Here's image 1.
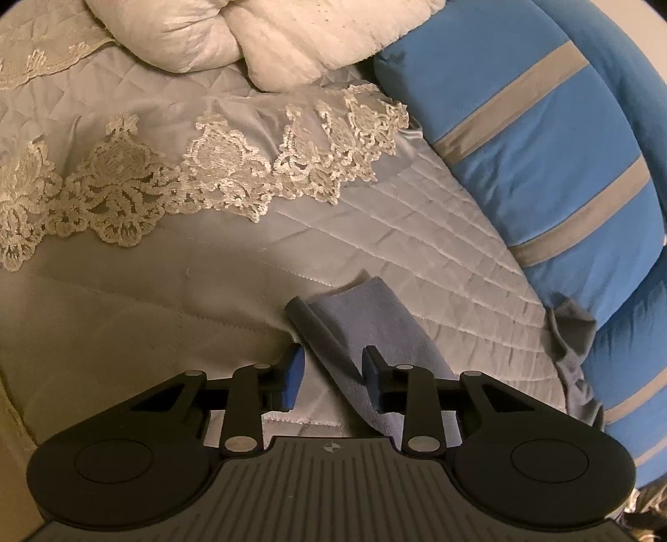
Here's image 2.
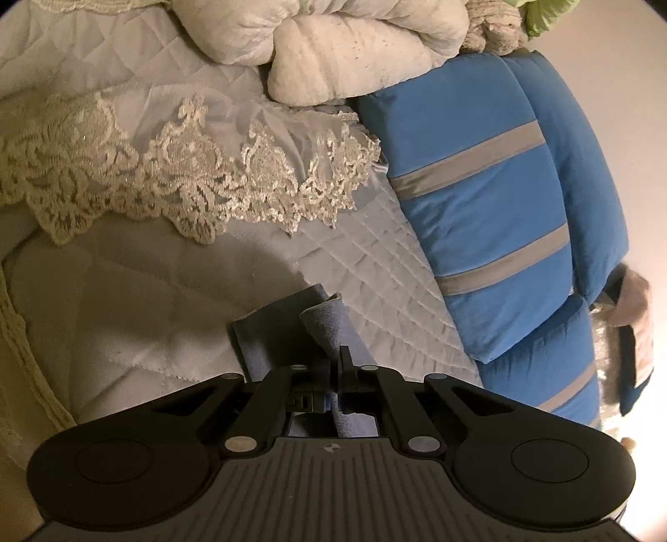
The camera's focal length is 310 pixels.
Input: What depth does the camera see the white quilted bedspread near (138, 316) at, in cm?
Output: 12.1 cm
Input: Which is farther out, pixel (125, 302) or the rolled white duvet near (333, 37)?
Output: the rolled white duvet near (333, 37)
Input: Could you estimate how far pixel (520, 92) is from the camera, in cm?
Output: 41.9 cm
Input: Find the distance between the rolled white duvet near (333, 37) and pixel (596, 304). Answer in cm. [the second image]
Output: 84.6 cm
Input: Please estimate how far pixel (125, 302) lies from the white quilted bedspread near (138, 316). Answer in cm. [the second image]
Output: 0.9 cm
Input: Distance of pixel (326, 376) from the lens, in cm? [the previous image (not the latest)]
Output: 17.5 cm
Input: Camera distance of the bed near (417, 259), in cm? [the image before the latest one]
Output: 28.5 cm
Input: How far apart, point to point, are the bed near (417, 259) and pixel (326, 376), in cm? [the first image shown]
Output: 15.8 cm
